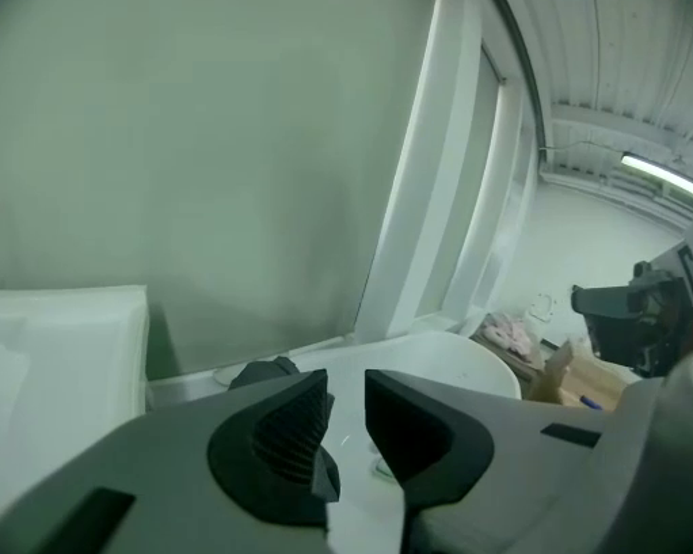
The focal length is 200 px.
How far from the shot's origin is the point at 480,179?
1.368m

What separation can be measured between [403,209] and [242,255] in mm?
646

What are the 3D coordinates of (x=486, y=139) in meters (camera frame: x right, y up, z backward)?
(1.090, 1.071, -1.231)

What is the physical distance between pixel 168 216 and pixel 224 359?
1.621 ft

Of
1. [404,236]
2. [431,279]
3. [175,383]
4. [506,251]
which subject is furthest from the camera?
[506,251]

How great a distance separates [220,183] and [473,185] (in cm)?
161.8

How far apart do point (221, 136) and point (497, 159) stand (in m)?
1.876

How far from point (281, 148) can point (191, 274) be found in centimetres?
43.1

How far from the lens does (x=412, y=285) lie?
0.880 m

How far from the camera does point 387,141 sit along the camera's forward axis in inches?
28.41

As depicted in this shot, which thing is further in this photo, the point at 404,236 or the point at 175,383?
the point at 404,236

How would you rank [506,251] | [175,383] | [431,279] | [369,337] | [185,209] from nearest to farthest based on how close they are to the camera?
[185,209] < [175,383] < [369,337] < [431,279] < [506,251]

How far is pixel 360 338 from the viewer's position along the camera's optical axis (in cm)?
103.0

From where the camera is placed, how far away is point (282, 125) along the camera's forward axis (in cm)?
48.2

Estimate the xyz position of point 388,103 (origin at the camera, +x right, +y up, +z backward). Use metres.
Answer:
(0.166, 0.680, -0.653)

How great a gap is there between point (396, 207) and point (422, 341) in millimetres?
714

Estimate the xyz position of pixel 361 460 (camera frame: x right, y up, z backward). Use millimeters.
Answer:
(65, -801, -718)

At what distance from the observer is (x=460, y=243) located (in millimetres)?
1494

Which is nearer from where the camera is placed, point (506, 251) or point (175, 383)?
point (175, 383)

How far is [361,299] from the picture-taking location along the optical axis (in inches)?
38.59

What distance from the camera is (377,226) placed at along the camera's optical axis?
0.864m

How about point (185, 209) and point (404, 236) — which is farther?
point (404, 236)

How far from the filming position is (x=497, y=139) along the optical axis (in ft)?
4.168
